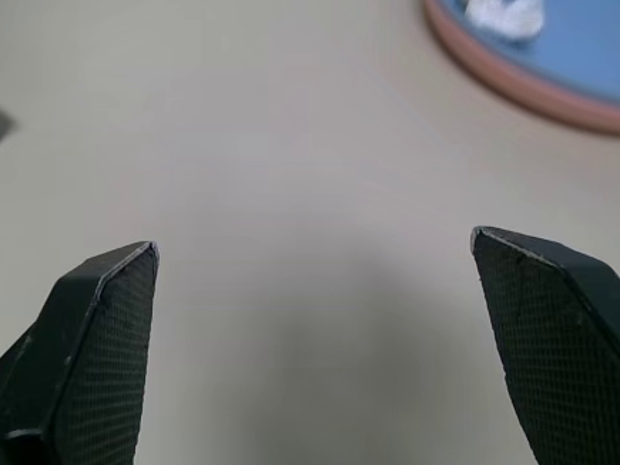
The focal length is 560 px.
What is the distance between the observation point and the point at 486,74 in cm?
29.7

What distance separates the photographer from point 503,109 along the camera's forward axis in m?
0.303

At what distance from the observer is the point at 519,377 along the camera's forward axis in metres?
0.088

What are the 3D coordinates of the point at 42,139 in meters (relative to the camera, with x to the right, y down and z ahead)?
(-0.124, -0.043, 0.250)

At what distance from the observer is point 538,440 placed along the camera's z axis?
8.3 cm

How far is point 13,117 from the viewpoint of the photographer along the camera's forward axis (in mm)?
255

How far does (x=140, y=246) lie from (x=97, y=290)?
0.024 metres

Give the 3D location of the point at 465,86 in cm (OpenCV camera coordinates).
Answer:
(8.3, -7.9, 31.0)

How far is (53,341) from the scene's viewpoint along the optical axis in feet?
0.210

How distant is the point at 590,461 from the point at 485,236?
4.1 centimetres

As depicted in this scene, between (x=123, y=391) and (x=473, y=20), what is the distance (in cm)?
30.2

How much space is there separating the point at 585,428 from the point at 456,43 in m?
0.266

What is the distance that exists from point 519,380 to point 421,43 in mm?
277

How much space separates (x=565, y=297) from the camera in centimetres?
7.6

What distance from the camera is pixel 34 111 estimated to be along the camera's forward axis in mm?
259

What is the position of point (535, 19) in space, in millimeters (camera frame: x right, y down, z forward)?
(126, -120, 327)

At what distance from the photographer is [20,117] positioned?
0.256 meters
